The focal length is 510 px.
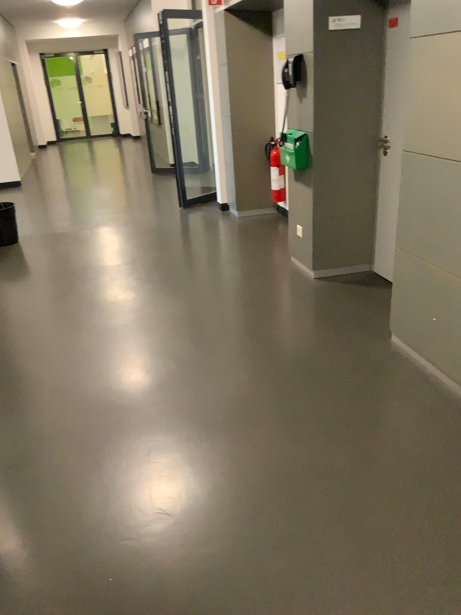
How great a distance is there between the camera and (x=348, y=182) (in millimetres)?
3742

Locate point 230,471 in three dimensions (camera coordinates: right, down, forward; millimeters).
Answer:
(4, 702, 2102)

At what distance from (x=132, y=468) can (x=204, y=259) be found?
2631 mm

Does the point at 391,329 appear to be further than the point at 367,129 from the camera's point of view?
No

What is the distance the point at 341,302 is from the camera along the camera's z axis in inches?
140

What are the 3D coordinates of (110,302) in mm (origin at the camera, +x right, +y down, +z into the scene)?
(-891, 14, 3811)

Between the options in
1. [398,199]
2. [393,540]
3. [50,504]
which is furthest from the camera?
[398,199]

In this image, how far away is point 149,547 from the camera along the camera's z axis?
1772 mm

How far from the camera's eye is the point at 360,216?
384 cm

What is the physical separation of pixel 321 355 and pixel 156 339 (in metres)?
1.05

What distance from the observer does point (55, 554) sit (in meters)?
1.78

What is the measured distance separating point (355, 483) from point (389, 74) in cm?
262

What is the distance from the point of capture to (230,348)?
3.05 metres

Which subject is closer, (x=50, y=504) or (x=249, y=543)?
(x=249, y=543)

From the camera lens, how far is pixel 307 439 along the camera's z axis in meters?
2.25

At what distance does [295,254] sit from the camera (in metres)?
4.15

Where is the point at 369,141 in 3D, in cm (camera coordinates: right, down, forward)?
(100, -113, 362)

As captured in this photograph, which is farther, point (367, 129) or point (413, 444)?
point (367, 129)

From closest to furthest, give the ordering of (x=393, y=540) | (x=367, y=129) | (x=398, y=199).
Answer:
(x=393, y=540)
(x=398, y=199)
(x=367, y=129)

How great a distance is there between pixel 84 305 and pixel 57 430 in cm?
152

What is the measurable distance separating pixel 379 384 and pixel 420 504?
803 mm

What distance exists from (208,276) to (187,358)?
130cm

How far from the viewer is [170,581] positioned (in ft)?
5.41
